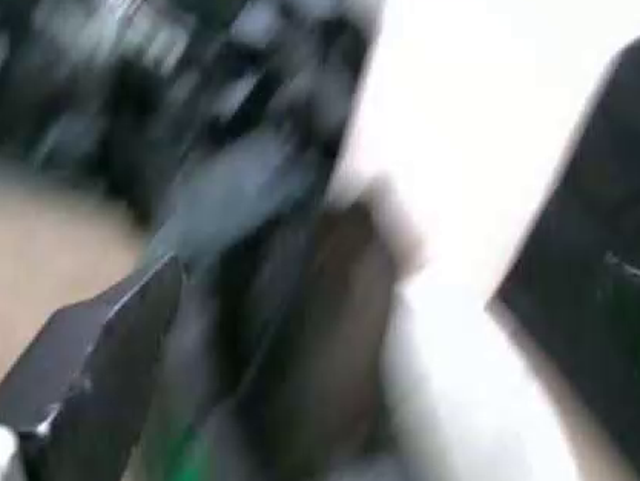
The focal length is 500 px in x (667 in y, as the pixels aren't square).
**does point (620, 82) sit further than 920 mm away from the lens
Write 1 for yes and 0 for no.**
0

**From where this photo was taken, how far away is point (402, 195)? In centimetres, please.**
74.5 cm from the camera.

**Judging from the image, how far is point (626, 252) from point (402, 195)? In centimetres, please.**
It comes to 35.4 cm.

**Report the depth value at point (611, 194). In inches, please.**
Estimated at 17.6 in.

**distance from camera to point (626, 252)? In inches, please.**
Roughly 16.9 in from the viewpoint.

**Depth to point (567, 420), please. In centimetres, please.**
Maybe 45.9 cm.

